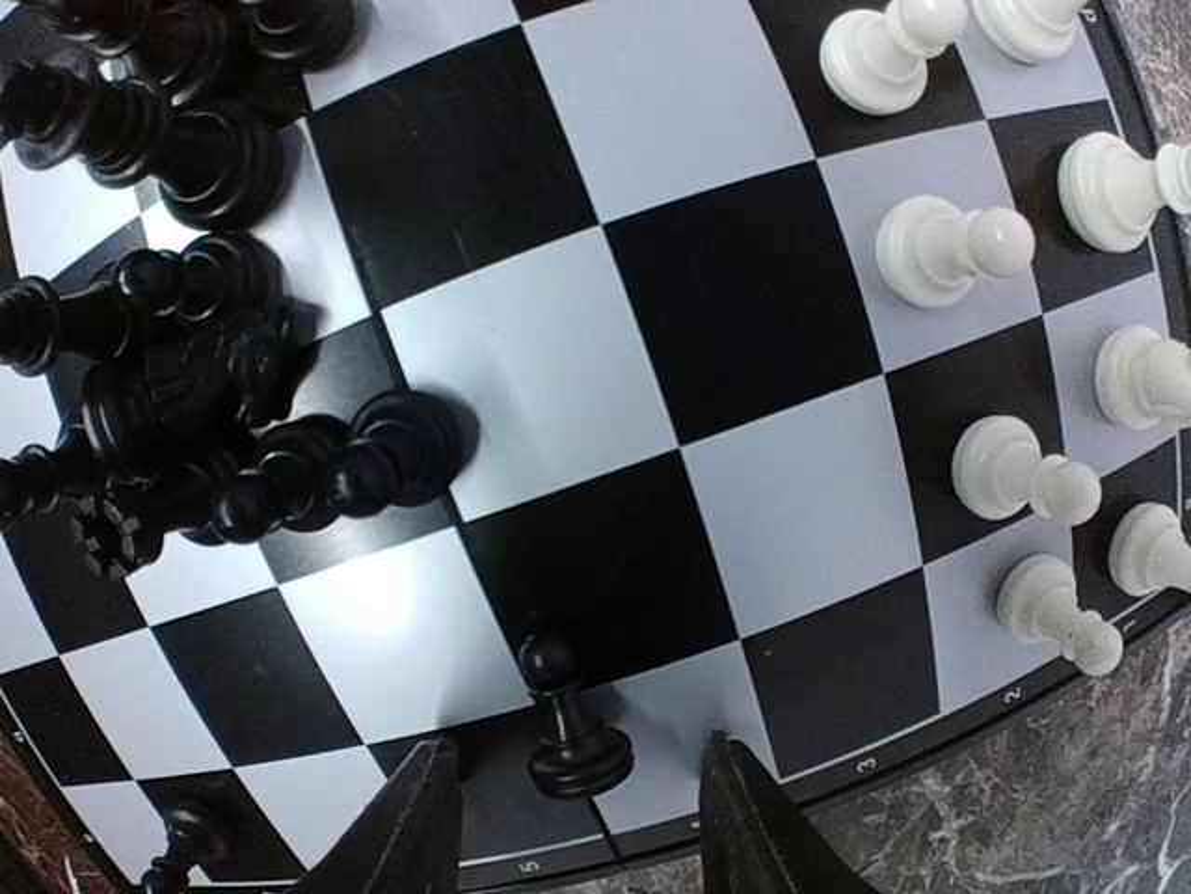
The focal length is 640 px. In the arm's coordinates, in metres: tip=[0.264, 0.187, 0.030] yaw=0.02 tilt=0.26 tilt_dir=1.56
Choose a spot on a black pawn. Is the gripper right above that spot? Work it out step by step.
Black pawn: at (581, 758)
Going straight down, the gripper lands at: (580, 772)
Offset right in the image ≈ 0.000 m
Offset up in the image ≈ 0.009 m
Image right, in the arm's axes = (cos(yaw), sin(yaw)) = (cos(0.02), sin(0.02)) = (1.000, 0.020)
Image up, in the arm's axes = (-sin(yaw), cos(yaw)) = (-0.020, 1.000)
Move = offset right · image right + offset up · image up = 0.000 · (1.000, 0.020) + 0.009 · (-0.020, 1.000) = (0.000, 0.009) m
New position = tip + move = (0.264, 0.187) + (0.000, 0.009) = (0.264, 0.196) m
Distance to move = √(0.000² + 0.009²) = 0.009 m
Lined up (within 0.02 m)? 0.009 < 0.02, so yes
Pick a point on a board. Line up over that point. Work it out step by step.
Board: at (585, 222)
Going straight down, the gripper lands at: (580, 772)
Offset right in the image ≈ 0.001 m
Offset up in the image ≈ 0.082 m
Image right, in the arm's axes = (cos(yaw), sin(yaw)) = (cos(0.02), sin(0.02)) = (1.000, 0.020)
Image up, in the arm's axes = (-sin(yaw), cos(yaw)) = (-0.020, 1.000)
Move = offset right · image right + offset up · image up = 0.001 · (1.000, 0.020) + 0.082 · (-0.020, 1.000) = (-0.001, 0.082) m
New position = tip + move = (0.264, 0.187) + (-0.001, 0.082) = (0.263, 0.269) m
Distance to move = √((-0.001)² + 0.082²) = 0.082 m
Lined up before the move (within 0.02 m)? 0.082 ≥ 0.02, so no
